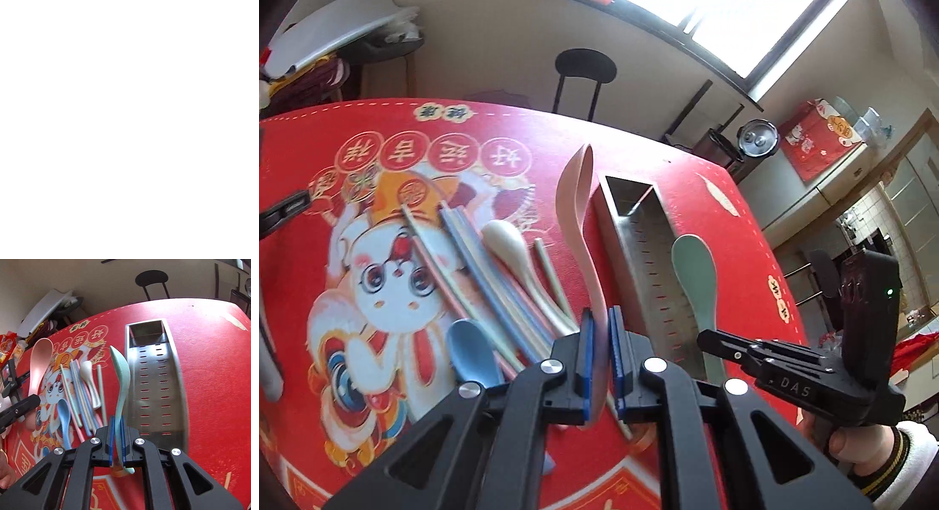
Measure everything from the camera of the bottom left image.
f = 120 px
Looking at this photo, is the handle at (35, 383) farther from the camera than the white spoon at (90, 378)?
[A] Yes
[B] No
B
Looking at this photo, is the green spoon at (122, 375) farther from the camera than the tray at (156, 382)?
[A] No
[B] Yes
A
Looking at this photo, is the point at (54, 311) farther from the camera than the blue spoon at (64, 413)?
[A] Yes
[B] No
A
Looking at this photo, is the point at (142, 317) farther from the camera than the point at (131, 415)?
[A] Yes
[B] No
A
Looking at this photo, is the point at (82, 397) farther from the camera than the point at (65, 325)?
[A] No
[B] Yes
A
